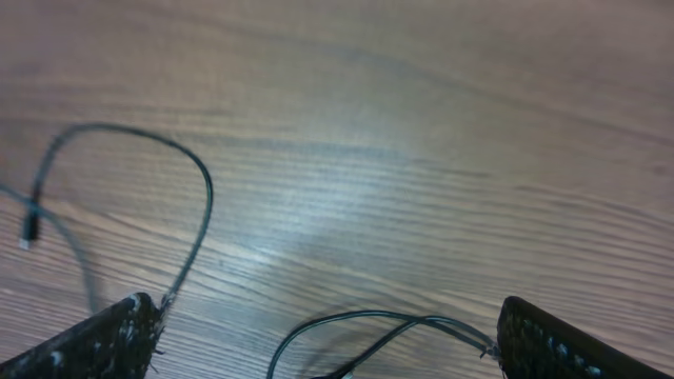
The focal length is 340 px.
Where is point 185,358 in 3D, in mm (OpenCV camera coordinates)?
(-129, 149, 295)

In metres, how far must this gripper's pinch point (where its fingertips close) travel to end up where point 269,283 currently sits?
0.228

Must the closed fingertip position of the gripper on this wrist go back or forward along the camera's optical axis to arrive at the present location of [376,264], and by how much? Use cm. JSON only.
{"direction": "forward", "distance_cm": 22.4}

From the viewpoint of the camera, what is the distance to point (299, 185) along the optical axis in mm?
325

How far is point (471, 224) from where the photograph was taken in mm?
330

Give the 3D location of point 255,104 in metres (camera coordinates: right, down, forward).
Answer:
(-0.077, -0.082, 0.335)

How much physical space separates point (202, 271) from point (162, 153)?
117mm

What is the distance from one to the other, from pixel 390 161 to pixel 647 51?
1.050 ft

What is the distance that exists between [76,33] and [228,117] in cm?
17.4

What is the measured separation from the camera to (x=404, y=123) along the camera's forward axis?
0.342 metres

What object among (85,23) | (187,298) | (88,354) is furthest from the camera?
(85,23)

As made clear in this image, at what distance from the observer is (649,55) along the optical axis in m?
0.374

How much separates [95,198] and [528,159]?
1.377ft

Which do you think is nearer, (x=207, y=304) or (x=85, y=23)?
(x=207, y=304)

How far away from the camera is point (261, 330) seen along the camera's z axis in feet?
0.993

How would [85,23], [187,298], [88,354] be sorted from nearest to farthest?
[88,354] → [187,298] → [85,23]

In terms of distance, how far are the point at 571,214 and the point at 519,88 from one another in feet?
0.454

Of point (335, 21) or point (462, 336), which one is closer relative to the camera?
point (462, 336)

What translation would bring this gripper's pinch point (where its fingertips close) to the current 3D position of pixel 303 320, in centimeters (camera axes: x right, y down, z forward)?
(-2.7, 8.5, 21.2)

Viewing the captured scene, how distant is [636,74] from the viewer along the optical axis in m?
0.369

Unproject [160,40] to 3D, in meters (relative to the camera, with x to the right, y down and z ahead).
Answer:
(-0.174, -0.148, 0.339)

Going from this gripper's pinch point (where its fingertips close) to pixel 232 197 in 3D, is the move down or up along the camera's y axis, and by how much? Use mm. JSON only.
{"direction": "up", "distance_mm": 26}

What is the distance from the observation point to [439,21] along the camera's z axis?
0.363 m

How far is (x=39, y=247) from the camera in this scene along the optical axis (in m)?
0.301

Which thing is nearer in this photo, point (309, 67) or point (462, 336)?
point (462, 336)

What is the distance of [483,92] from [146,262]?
1.207 ft

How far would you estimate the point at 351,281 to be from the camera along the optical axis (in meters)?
0.314
